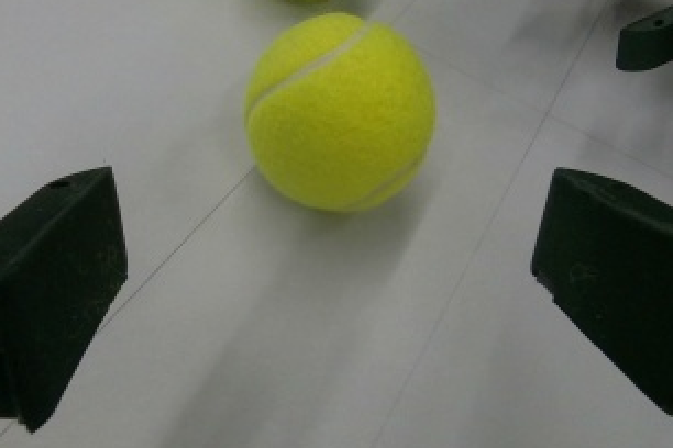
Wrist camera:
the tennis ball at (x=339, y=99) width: 6.1 centimeters
